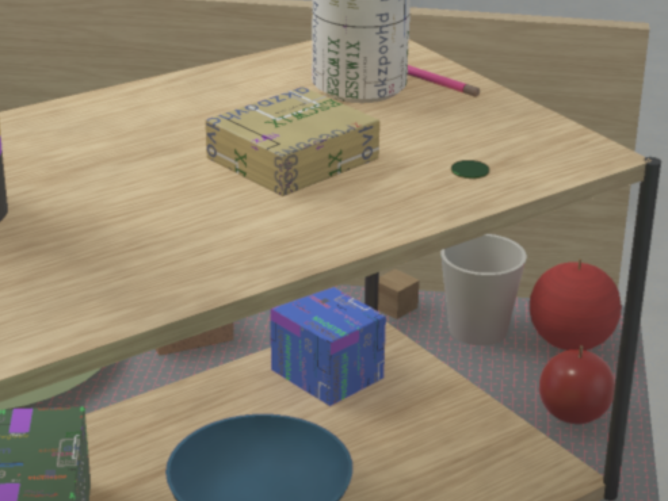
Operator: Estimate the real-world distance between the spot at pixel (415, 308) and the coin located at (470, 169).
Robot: 40.8 cm.
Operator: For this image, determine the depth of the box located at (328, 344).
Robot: 118.7 cm.
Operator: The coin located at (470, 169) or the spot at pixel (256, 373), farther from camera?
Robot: The spot at pixel (256, 373).
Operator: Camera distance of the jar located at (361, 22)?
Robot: 104.2 cm.
